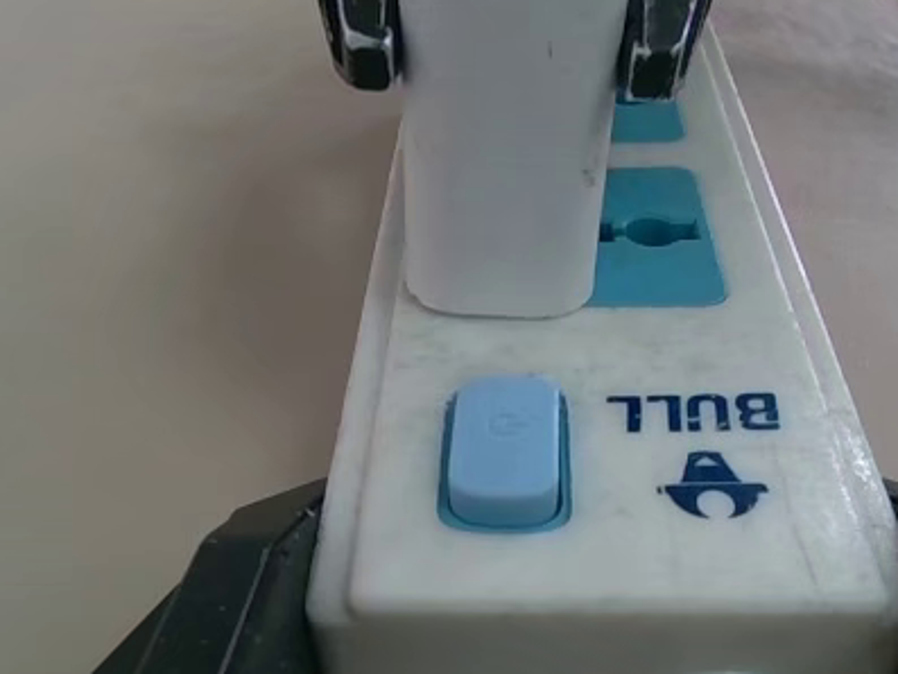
The way the small blue switch must go, vertically in the frame, to land at the power strip is down.
Which way the power strip moves to reach the small blue switch, left or right in the image: left.
